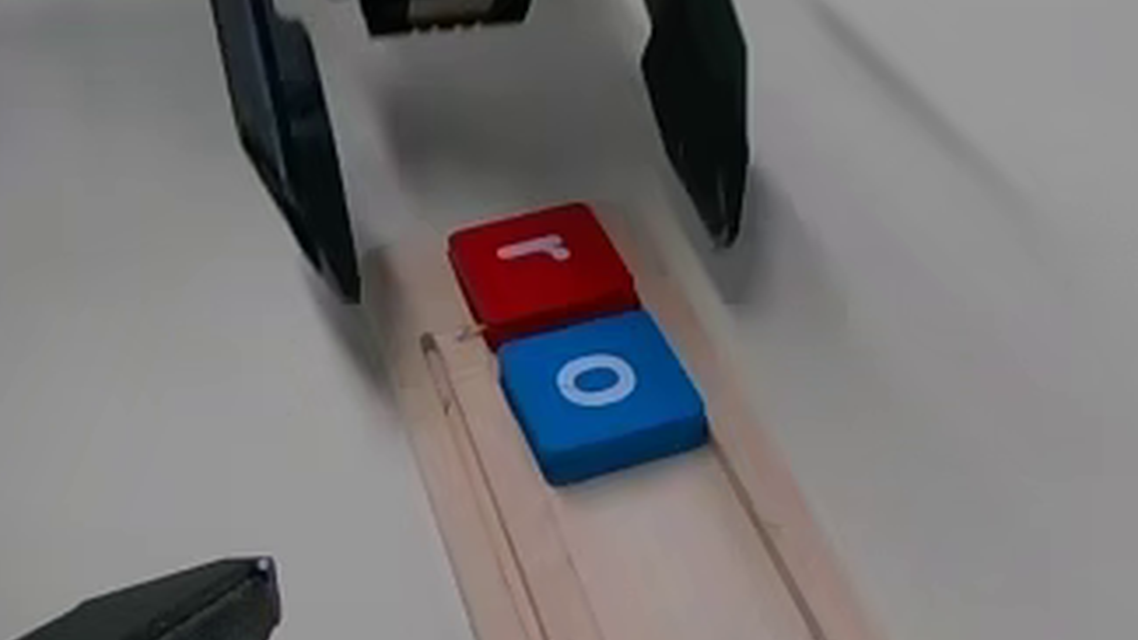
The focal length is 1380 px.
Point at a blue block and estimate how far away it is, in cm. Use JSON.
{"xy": [604, 393], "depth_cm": 25.1}
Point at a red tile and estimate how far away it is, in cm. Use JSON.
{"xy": [540, 271], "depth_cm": 27.2}
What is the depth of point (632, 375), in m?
0.254
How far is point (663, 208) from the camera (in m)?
0.304
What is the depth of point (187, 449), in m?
0.263
